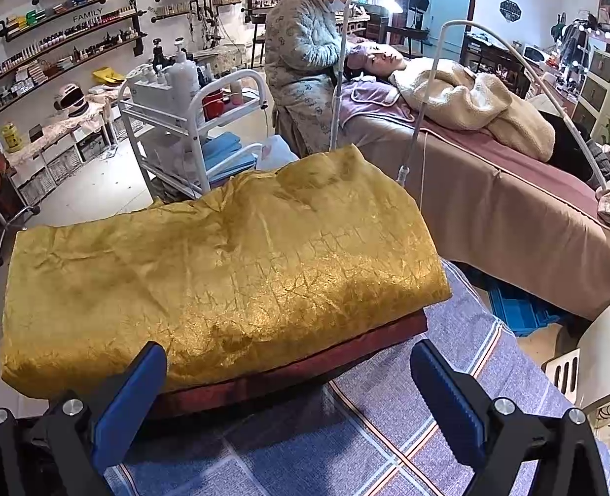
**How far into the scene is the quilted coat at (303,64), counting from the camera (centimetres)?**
Somewhere near 116 centimetres.

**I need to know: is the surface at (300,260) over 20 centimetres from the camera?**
yep

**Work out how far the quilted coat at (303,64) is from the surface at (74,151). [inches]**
I'd say 75 inches.

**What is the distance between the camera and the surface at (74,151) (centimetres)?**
Roughly 178 centimetres from the viewpoint.

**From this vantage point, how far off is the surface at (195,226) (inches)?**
Depth: 14 inches.

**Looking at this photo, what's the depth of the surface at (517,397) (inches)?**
Looks like 14 inches.

